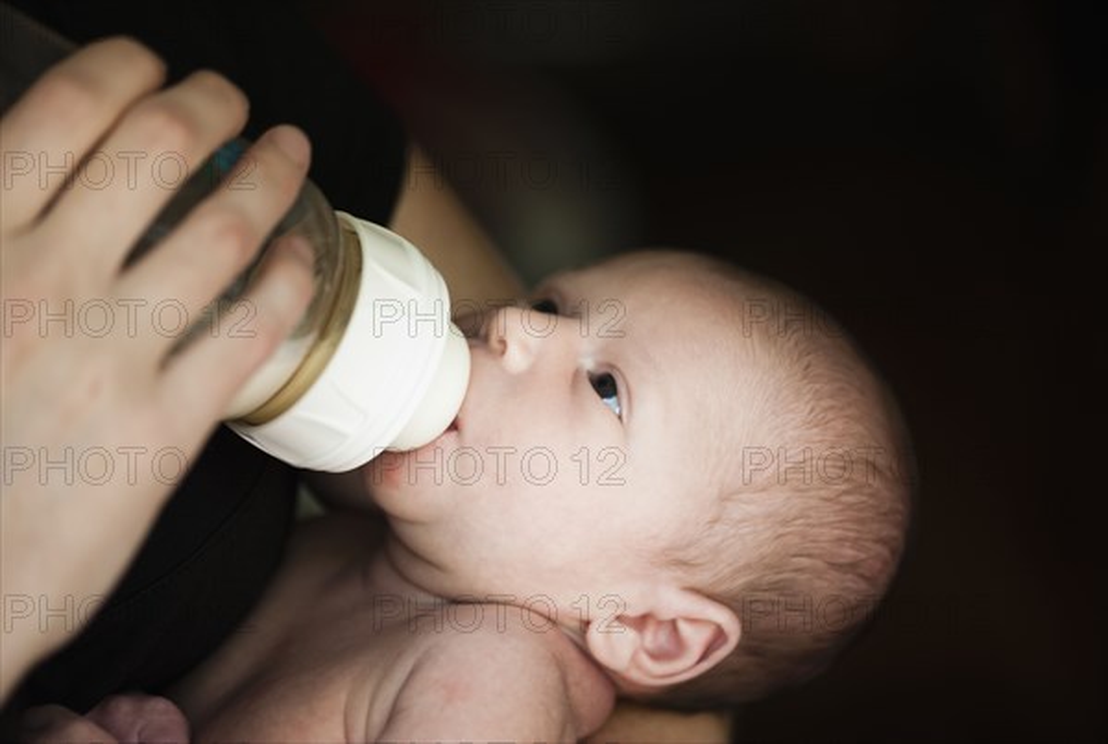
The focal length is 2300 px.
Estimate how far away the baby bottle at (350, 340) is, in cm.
54.3
